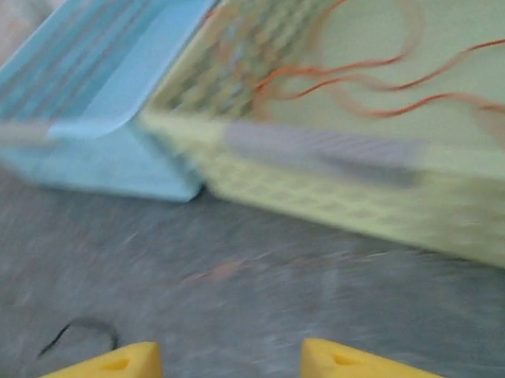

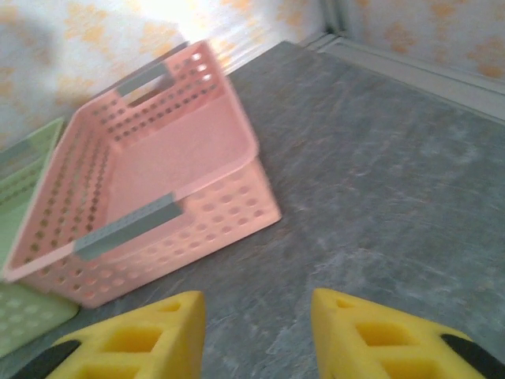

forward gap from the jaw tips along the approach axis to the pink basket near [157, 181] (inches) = 11
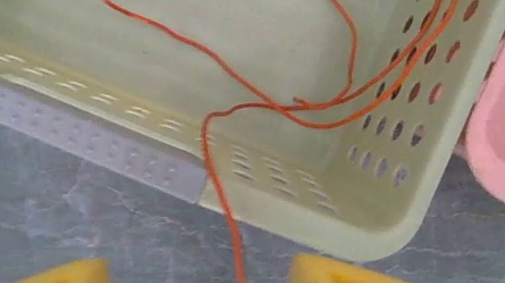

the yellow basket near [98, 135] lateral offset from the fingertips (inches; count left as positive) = 1
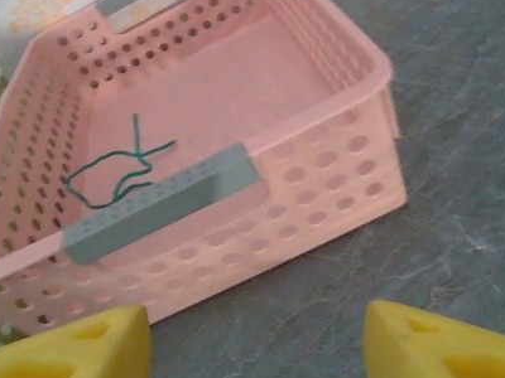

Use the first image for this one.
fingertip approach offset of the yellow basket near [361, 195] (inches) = 4
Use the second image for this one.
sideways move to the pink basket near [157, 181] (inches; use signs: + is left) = 5
